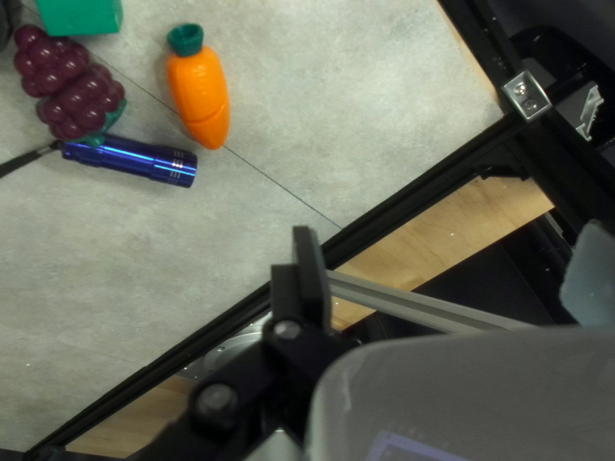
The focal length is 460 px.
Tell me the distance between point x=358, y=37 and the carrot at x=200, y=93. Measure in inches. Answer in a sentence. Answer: As the crow flies, point x=358, y=37 to the carrot at x=200, y=93 is 4.2in.
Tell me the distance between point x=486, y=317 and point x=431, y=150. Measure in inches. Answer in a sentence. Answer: As the crow flies, point x=486, y=317 to point x=431, y=150 is 5.4in.
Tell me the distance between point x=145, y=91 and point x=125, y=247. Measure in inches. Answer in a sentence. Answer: As the crow flies, point x=145, y=91 to point x=125, y=247 is 6.1in.
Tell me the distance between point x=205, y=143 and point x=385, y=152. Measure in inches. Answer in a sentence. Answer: As the crow flies, point x=205, y=143 to point x=385, y=152 is 5.7in.
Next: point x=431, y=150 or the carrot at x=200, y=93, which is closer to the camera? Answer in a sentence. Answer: Out of point x=431, y=150 and the carrot at x=200, y=93, closest to the camera is the carrot at x=200, y=93.
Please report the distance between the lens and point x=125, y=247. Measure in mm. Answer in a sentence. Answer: Point x=125, y=247 lies at roughly 392mm from the camera.
